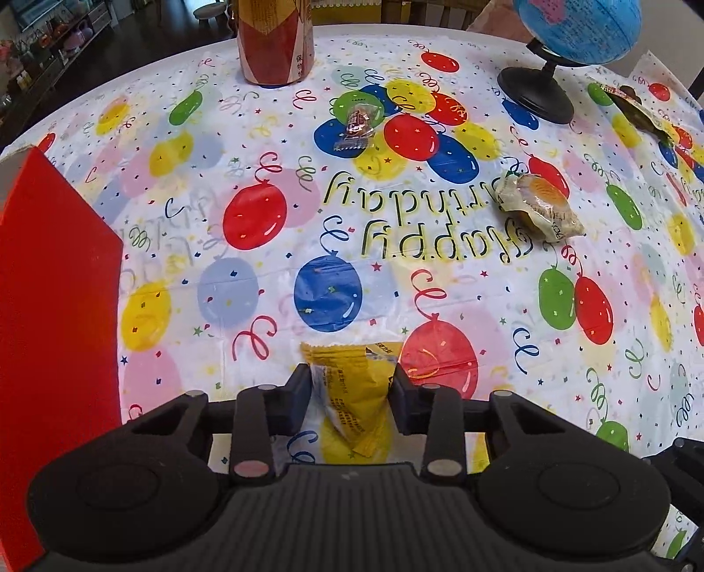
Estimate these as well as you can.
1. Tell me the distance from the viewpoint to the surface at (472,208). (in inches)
8.3 inches
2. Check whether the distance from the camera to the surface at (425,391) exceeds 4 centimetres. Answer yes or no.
yes
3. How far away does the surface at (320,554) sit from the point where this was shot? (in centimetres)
3.8 centimetres
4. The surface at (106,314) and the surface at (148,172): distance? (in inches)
4.9 inches
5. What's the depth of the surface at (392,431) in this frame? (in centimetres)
15.3 centimetres
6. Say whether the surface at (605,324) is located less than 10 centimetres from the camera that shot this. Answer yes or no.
no
